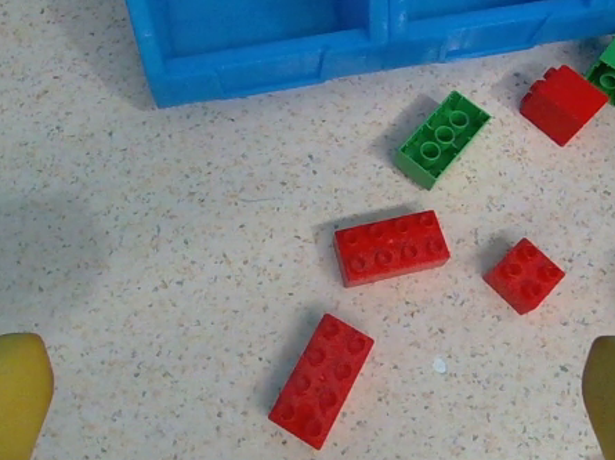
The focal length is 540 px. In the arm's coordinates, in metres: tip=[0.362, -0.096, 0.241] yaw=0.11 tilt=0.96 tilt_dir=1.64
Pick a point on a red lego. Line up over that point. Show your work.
Red lego: at (311, 399)
Spot straight below the gripper: (293, 420)
Error right in the image ~ 0.010 m
Error up in the image ~ 0.011 m
Image right, in the arm's axes = (cos(yaw), sin(yaw)) = (cos(0.11), sin(0.11)) = (0.994, 0.110)
Image up, in the arm's axes = (-sin(yaw), cos(yaw)) = (-0.110, 0.994)
Move = error right * image right + error up * image up = 0.010 * (0.994, 0.110) + 0.011 * (-0.110, 0.994) = (0.009, 0.012) m
Target = tip + move = (0.362, -0.096) + (0.009, 0.012) = (0.371, -0.084) m
Distance to move = sqrt(0.009**2 + 0.012**2) = 0.015 m
Lined up to begin with (within 0.02 m)? 0.015 < 0.02, so yes
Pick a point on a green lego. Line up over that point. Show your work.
Green lego: at (440, 140)
Spot straight below the gripper: (293, 420)
Error right in the image ~ 0.095 m
Error up in the image ~ 0.174 m
Image right, in the arm's axes = (cos(yaw), sin(yaw)) = (cos(0.11), sin(0.11)) = (0.994, 0.110)
Image up, in the arm's axes = (-sin(yaw), cos(yaw)) = (-0.110, 0.994)
Move = error right * image right + error up * image up = 0.095 * (0.994, 0.110) + 0.174 * (-0.110, 0.994) = (0.075, 0.183) m
Target = tip + move = (0.362, -0.096) + (0.075, 0.183) = (0.437, 0.087) m
Distance to move = sqrt(0.075**2 + 0.183**2) = 0.198 m
Lined up to begin with (within 0.02 m)? 0.198 >= 0.02, so no
